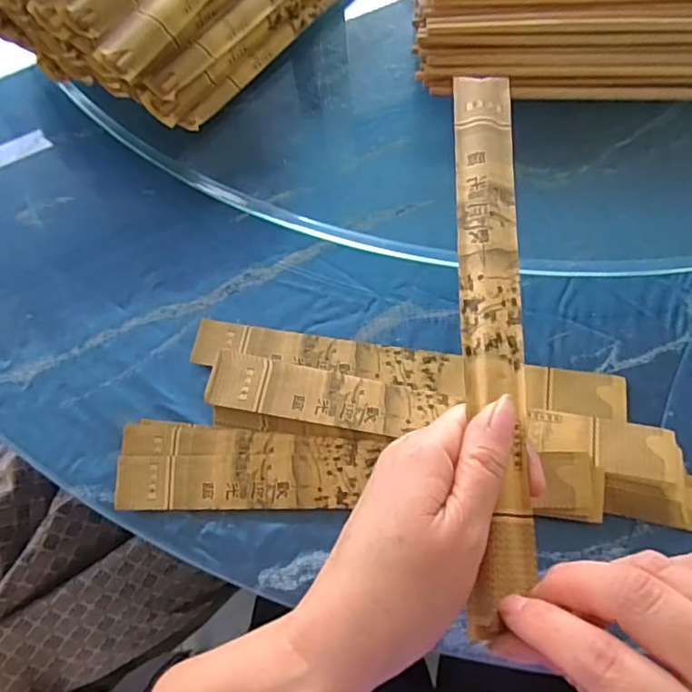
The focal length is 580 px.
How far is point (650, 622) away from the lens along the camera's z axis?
174 millimetres

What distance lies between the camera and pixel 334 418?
1.110 feet

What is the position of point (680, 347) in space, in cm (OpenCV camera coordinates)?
(20.7, 0.1, 36.0)

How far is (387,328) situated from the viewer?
37.9cm

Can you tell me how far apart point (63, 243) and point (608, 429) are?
14.99 inches

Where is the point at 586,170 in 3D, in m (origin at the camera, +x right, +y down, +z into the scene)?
(0.167, -0.122, 0.405)

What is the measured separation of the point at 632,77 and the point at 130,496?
0.431 meters

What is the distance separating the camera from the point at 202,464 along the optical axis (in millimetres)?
339

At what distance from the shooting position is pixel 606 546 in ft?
1.050

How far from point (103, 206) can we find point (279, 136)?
142 millimetres

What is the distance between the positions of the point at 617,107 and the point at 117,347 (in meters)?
0.386

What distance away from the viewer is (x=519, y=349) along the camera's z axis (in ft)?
0.837

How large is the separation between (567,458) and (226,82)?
33.2 centimetres

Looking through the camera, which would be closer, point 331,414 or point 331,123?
point 331,414

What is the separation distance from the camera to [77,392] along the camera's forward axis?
371 millimetres

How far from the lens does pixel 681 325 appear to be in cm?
36.7

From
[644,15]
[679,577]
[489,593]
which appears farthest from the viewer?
[644,15]

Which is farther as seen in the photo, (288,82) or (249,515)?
(288,82)

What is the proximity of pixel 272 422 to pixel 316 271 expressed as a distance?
112mm

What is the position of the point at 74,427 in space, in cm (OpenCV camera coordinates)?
(-16.9, 5.0, 36.2)

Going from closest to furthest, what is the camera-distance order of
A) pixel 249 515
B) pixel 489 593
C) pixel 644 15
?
pixel 489 593
pixel 249 515
pixel 644 15

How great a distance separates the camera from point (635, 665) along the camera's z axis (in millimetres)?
172
